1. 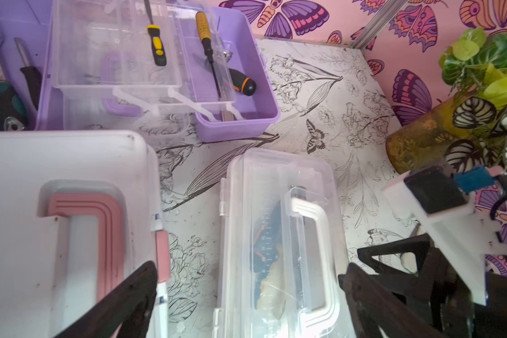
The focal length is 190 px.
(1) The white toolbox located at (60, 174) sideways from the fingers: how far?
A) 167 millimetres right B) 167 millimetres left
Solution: B) 167 millimetres left
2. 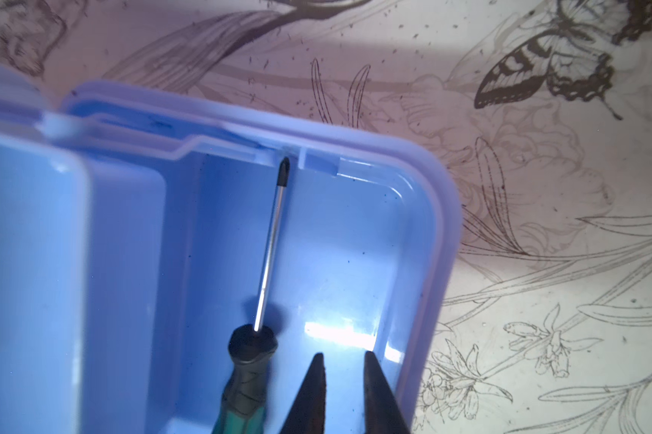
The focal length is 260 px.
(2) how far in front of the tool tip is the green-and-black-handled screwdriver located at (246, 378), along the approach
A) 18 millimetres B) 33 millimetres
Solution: B) 33 millimetres
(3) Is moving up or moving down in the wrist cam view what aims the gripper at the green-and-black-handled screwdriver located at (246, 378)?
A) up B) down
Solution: B) down
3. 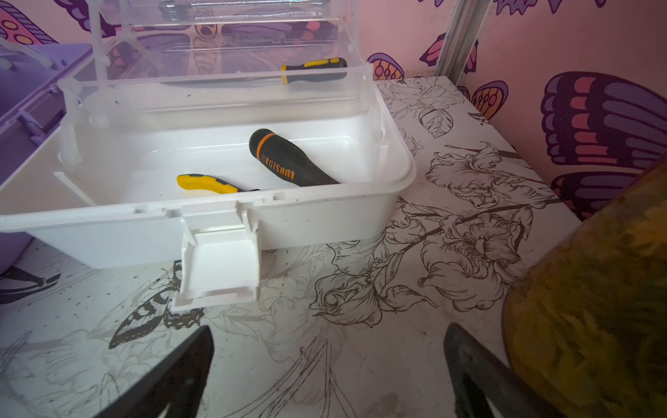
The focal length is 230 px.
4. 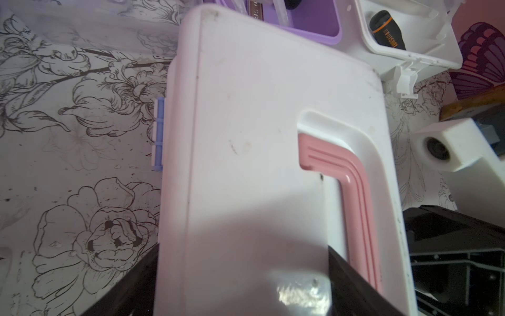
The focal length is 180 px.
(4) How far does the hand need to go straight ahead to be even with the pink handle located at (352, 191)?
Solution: 15 millimetres
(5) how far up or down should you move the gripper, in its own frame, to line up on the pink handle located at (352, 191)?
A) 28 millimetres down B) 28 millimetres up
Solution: B) 28 millimetres up
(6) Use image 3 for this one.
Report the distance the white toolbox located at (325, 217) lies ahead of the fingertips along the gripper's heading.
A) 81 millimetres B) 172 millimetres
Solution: A) 81 millimetres
